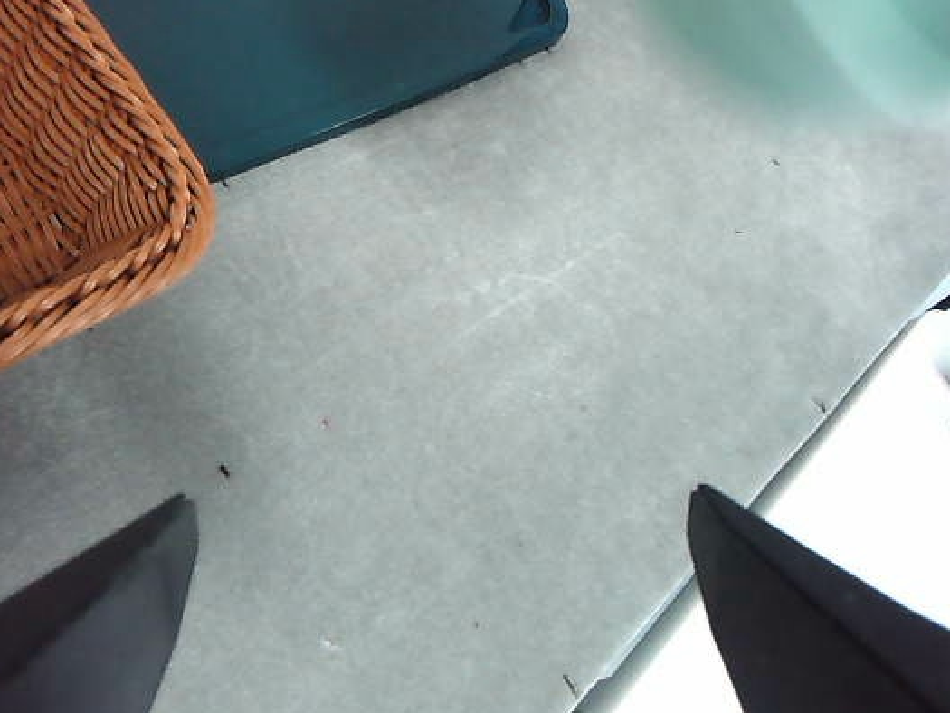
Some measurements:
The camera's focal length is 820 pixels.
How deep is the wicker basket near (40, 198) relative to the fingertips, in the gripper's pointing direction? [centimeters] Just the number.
19.2
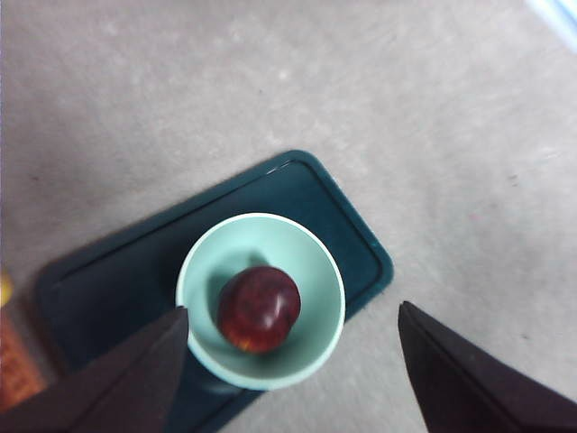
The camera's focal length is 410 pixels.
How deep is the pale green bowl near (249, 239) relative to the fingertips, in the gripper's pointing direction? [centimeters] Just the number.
20.3
